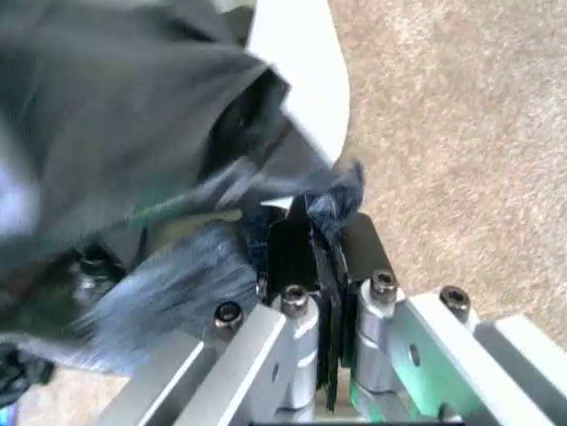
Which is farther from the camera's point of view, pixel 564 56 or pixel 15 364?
pixel 15 364

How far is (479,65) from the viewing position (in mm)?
341

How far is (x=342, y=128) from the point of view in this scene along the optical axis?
386 millimetres

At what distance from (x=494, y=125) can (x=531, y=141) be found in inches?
1.34

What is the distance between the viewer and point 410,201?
363 millimetres

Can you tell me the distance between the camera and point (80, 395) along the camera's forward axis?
1.829ft

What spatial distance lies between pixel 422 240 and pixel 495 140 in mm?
104

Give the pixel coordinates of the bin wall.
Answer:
[298,54]

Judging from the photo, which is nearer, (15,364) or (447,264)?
(447,264)

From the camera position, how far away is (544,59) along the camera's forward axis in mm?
319

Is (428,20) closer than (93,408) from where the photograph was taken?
Yes

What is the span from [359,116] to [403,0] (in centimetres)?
11.0

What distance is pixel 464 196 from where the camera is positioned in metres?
0.342

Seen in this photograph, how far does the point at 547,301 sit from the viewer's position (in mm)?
313

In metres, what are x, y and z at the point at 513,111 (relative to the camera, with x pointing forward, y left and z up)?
(0.328, -0.232, 0.077)

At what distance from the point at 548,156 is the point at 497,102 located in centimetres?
6.0

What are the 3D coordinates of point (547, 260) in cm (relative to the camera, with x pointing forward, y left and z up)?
(31.4, -25.3, -3.4)

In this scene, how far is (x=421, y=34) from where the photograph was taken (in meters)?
0.364
